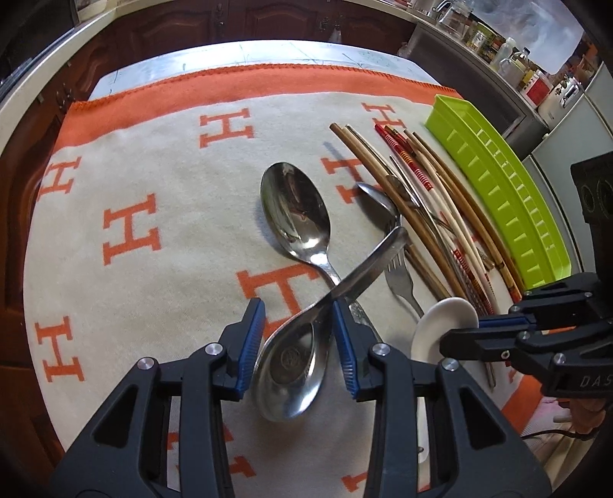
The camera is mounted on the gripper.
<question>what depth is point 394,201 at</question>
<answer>15.5cm.</answer>
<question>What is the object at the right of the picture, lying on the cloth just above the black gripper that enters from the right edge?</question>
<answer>It is a bright green plastic basket or tray.</answer>
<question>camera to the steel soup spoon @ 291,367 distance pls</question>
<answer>10.5cm.</answer>
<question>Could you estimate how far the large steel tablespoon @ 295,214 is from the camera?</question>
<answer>13.2cm.</answer>
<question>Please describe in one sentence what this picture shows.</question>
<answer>Black robotic grippers are positioned over a table covered with a patterned cloth, on which spoons, a fork, chopsticks and a plastic basket are lying in a kitchen.</answer>
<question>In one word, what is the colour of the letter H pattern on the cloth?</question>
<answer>Orange</answer>
